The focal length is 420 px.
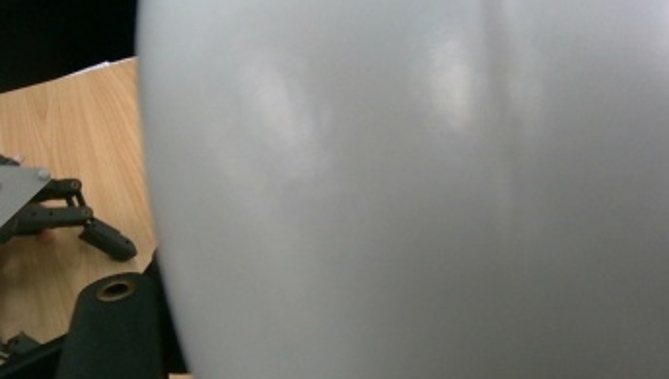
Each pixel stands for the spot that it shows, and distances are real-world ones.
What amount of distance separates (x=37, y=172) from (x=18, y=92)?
0.29m

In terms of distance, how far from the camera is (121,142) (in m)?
0.41

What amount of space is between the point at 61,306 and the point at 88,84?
0.27 meters

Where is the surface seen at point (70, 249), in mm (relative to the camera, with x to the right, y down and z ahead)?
(-211, 48, 330)

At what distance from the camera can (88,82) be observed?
1.508 ft

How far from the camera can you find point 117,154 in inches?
15.59

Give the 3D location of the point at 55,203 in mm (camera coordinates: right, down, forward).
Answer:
(-226, 11, 333)

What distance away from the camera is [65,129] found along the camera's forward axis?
41.1 centimetres

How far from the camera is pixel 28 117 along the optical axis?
41.8 centimetres

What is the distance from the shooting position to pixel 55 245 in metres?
0.33

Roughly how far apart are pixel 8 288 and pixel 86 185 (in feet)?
0.34

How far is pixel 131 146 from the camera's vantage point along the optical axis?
0.40m

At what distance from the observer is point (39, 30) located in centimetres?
97.8

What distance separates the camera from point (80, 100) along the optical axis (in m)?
0.44

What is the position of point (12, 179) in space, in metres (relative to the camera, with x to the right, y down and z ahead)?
(-0.175, -0.005, 0.222)
